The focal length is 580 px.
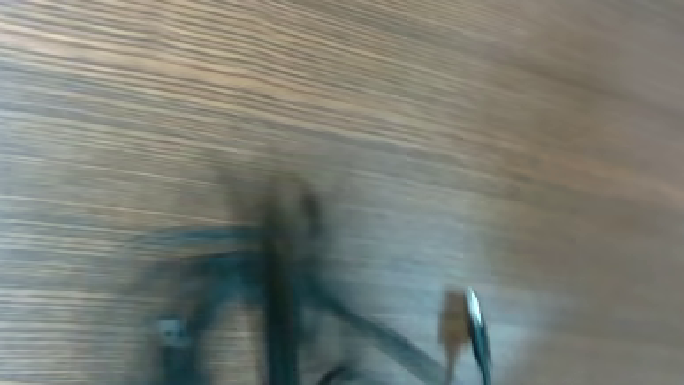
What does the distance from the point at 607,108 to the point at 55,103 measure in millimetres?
281

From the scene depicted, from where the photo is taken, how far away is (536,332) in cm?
30.8

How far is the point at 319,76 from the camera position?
0.259 meters

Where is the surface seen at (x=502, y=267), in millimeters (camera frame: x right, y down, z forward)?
(82, 39, 300)

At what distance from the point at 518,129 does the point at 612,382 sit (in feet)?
0.514

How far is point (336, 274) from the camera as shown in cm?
25.9

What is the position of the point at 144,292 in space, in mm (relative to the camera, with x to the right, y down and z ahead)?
(-80, 40, 223)

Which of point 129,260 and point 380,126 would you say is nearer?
point 129,260

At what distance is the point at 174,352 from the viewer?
0.227m

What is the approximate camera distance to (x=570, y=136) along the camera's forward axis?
1.053ft

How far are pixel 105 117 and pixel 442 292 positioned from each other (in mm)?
174

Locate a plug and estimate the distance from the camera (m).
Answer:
(476,325), 0.292 m

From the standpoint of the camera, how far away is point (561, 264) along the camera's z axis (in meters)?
0.316

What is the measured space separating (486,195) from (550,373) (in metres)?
0.106

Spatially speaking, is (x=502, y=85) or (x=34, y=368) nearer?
(x=34, y=368)

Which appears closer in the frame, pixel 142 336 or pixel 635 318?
pixel 142 336

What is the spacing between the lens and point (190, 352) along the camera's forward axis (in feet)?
0.753

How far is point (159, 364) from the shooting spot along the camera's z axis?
22.4 cm

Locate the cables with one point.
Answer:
(283, 317)
